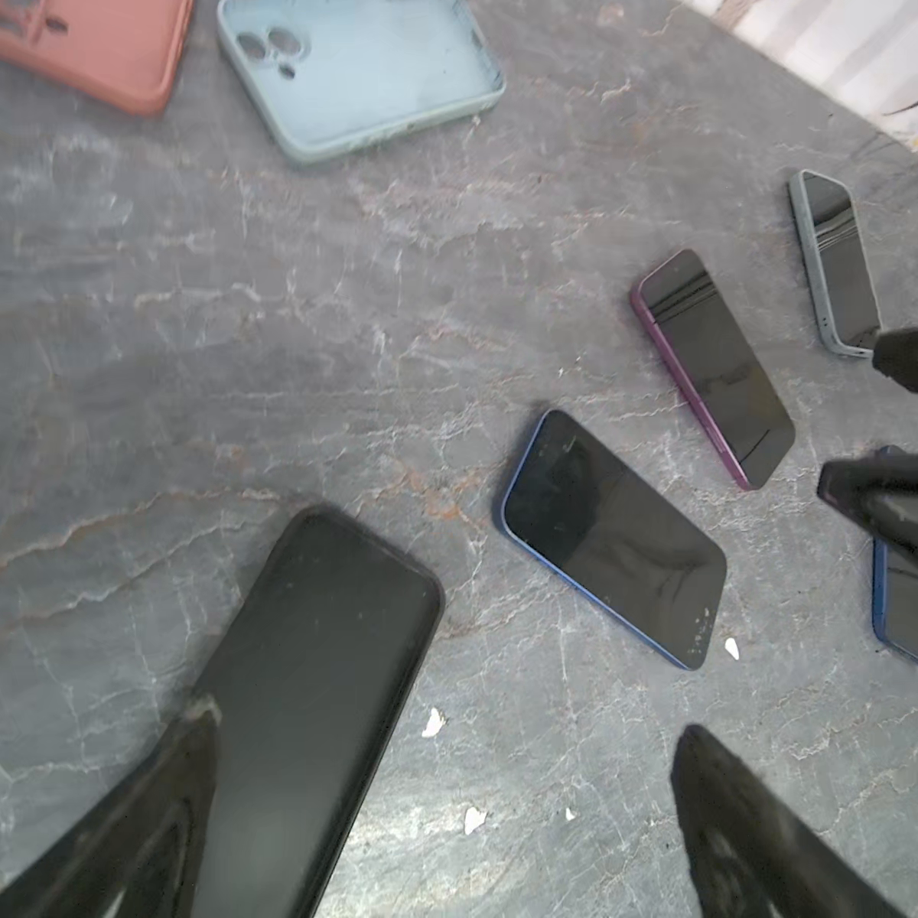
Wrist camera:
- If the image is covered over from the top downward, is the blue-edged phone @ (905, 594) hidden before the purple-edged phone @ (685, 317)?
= no
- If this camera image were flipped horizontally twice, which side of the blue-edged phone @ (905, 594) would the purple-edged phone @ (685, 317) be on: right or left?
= left
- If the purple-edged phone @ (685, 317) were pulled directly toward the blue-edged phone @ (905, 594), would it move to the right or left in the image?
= right
